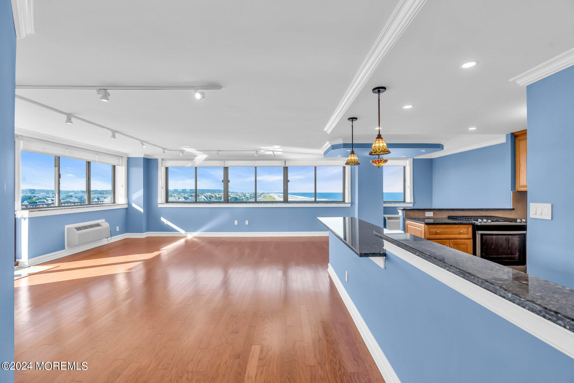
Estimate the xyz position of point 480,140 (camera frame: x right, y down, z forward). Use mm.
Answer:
(3823, -1007, 4992)

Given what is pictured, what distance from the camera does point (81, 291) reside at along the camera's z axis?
3.25 meters

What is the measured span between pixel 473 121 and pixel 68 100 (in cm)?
508

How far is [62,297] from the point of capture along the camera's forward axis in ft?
10.1

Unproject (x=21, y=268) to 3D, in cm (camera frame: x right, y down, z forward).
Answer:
(-438, 127, 416)

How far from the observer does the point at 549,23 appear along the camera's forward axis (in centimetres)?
144

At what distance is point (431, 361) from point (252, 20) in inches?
82.6

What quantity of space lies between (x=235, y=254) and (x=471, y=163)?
17.7ft

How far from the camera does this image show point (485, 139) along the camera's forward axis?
4914 mm

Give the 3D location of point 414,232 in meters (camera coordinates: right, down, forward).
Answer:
(2.04, 0.66, 4.05)

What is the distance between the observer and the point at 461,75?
212 cm

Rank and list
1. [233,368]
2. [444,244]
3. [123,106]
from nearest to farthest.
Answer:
[233,368]
[123,106]
[444,244]

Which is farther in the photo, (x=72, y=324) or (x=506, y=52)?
(x=72, y=324)

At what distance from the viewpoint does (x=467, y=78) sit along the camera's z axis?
2170mm

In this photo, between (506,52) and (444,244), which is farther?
(444,244)

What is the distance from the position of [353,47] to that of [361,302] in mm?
2157

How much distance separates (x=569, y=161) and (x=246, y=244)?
540 centimetres

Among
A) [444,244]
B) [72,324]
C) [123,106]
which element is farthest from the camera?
[444,244]

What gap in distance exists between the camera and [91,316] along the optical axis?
2635 millimetres

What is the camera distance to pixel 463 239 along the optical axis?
145 inches

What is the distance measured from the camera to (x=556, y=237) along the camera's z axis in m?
1.84

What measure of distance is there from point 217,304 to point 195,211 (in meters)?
4.54

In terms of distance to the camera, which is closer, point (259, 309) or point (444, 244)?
point (259, 309)
